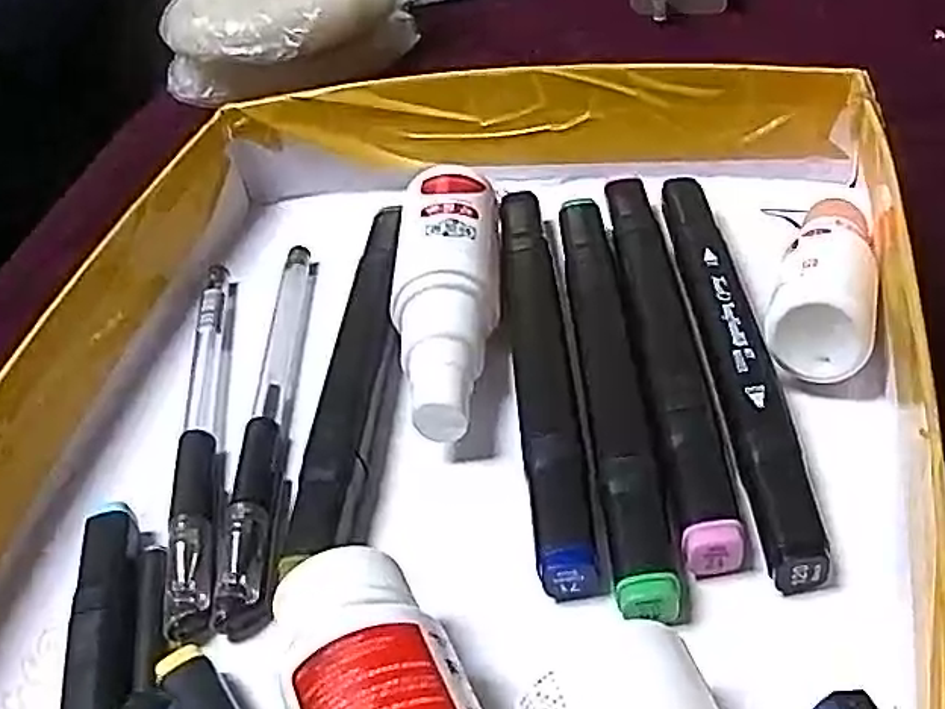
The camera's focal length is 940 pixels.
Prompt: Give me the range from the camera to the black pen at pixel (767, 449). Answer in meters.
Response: approximately 0.200 m

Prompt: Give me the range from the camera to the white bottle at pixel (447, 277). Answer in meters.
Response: approximately 0.244 m

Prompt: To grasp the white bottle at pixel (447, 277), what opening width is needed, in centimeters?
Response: approximately 2.8 cm

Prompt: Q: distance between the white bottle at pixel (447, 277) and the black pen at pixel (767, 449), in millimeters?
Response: approximately 96 mm

